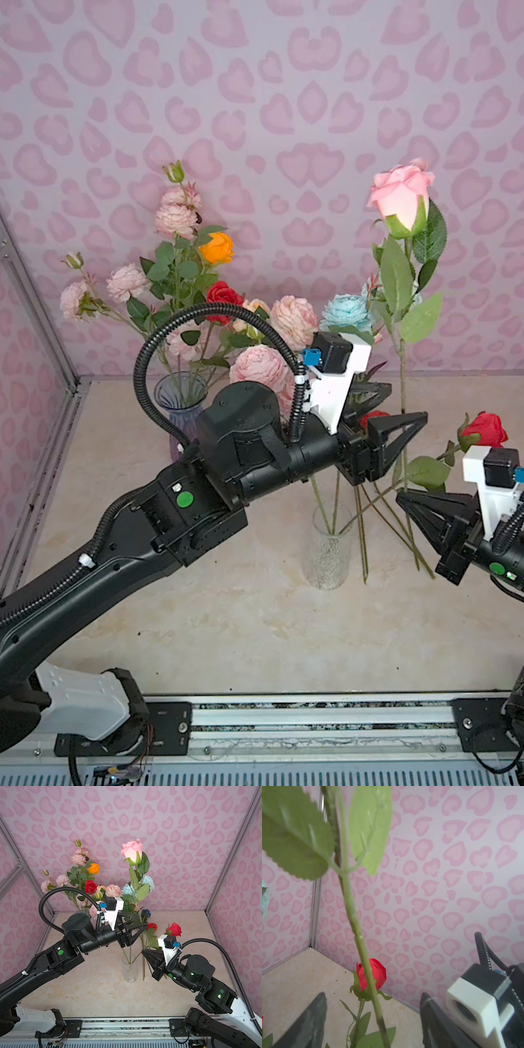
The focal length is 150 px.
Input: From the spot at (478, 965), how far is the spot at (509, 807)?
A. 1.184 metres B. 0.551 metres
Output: B. 0.551 metres
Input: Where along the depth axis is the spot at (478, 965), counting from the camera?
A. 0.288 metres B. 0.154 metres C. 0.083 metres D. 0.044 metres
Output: B. 0.154 metres
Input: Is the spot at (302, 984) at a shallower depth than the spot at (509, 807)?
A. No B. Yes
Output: A. No
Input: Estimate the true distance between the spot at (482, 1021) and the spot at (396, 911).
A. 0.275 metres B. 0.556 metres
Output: B. 0.556 metres
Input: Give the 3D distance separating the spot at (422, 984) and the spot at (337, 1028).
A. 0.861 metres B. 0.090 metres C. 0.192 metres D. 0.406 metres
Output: D. 0.406 metres
